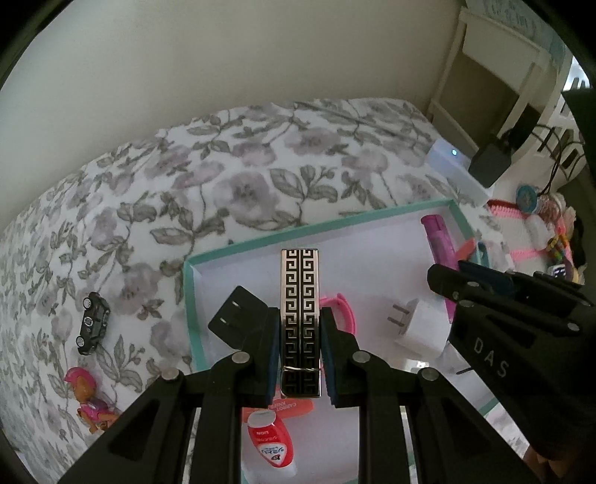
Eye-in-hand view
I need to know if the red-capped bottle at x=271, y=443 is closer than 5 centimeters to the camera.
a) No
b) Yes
a) No
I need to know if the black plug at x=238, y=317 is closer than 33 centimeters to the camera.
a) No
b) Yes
b) Yes
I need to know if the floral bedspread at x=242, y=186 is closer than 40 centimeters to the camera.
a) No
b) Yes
b) Yes
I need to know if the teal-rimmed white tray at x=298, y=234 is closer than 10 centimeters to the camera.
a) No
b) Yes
a) No
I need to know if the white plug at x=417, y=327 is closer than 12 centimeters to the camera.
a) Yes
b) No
b) No
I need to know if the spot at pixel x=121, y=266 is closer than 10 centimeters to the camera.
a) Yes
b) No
b) No
